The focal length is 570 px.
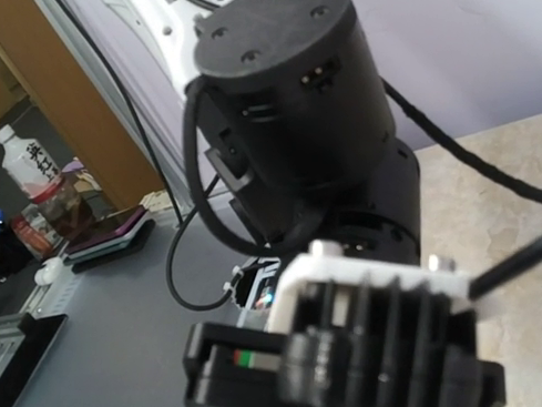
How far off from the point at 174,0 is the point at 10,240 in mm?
3353

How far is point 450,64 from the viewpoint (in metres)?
0.629

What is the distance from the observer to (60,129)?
1.601 m

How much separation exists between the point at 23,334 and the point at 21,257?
8.999 ft

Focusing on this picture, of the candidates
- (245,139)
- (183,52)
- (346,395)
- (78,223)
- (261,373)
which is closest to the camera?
(346,395)

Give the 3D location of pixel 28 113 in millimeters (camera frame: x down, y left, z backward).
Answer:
(-801, 2168, -4778)

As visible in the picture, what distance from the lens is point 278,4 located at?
0.631 ft

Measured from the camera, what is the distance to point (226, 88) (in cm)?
17.6

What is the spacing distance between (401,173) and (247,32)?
0.289 feet

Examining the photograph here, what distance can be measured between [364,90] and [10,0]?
1514mm

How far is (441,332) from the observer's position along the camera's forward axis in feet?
0.291

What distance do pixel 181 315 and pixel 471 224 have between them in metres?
0.327

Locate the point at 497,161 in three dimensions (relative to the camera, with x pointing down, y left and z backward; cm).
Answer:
(-4.4, -23.5, -56.5)

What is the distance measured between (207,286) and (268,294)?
0.307 ft

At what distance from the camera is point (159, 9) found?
0.954ft

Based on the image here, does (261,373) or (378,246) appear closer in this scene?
(261,373)

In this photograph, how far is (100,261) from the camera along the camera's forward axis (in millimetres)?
823

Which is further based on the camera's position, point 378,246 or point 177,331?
point 177,331

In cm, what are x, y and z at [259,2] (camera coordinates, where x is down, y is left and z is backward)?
(-7.3, 0.4, -19.9)

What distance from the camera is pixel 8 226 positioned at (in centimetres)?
335.2

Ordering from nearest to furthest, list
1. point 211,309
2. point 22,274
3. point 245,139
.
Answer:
point 245,139 < point 211,309 < point 22,274

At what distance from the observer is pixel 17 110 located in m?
4.691

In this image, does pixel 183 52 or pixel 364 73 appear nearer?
pixel 364 73
